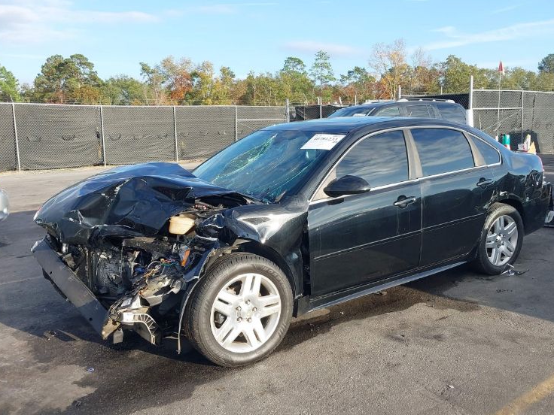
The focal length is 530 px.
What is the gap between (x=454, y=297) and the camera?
486 cm

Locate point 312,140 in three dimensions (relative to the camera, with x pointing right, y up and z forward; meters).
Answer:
(0.30, 0.57, 4.50)

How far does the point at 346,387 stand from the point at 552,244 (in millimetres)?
4601

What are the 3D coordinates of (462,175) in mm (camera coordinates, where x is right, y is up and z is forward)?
(1738, 300, 4903)

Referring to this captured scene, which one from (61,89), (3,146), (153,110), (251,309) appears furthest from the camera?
(61,89)

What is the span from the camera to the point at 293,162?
4358mm

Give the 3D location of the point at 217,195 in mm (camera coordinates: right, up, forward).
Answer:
(-435, 86, 3885)

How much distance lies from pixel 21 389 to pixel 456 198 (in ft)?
12.4

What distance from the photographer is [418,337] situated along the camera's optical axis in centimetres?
404

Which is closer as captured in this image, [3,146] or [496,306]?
[496,306]

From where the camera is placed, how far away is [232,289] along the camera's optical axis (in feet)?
11.9

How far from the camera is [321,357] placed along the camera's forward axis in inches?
147

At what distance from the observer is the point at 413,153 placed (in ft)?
15.1

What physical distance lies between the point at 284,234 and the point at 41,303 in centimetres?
264

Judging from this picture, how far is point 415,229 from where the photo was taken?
176 inches

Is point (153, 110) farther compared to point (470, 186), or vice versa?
point (153, 110)

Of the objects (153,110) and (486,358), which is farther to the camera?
(153,110)

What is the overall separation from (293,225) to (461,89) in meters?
48.7

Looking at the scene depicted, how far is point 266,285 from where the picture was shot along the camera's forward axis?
369 cm

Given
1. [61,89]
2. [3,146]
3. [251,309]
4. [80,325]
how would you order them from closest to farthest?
1. [251,309]
2. [80,325]
3. [3,146]
4. [61,89]

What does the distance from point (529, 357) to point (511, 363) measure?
180 mm

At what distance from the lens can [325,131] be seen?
4.55 metres

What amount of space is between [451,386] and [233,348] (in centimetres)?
143
